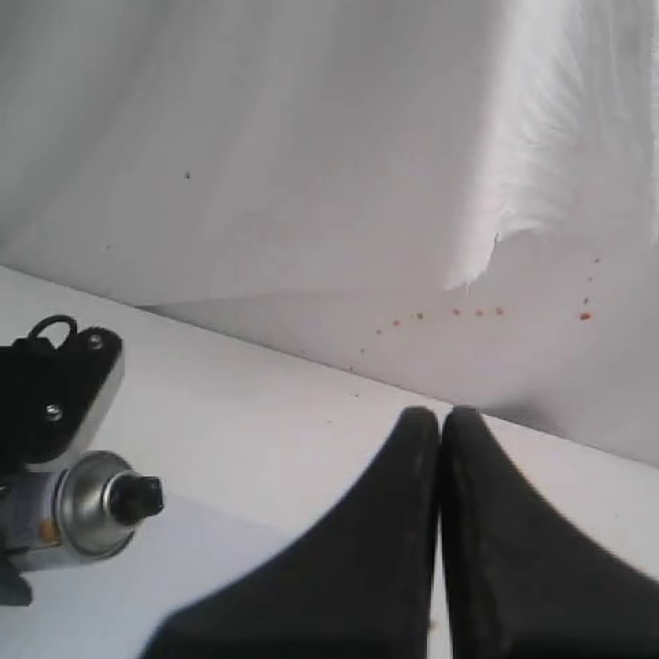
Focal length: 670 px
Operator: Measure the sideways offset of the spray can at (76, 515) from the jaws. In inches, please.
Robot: Roughly 6.6 in left.
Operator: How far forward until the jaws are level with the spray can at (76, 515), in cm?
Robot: The spray can at (76, 515): 16.9 cm.
